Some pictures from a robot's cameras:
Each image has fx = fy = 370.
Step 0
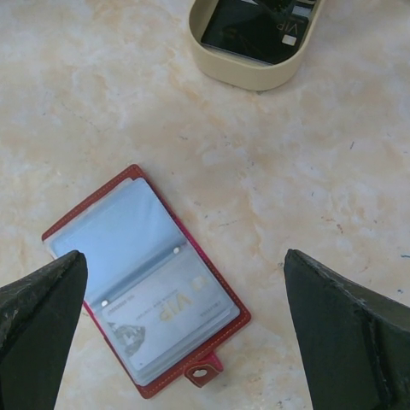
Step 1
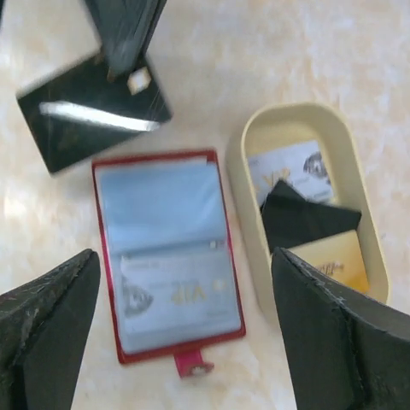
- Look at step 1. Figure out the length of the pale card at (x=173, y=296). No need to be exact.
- Roughly 9 centimetres.
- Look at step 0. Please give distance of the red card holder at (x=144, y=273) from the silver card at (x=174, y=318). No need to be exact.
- Approximately 4 centimetres.
